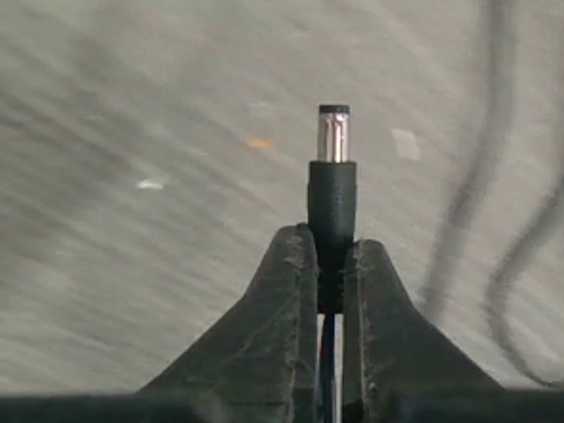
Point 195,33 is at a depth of 0.193 metres.
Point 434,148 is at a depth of 0.241 metres.
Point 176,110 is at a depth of 0.195 metres.
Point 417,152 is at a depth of 0.238 metres.
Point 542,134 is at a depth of 0.265 metres.
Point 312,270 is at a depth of 0.121 metres.
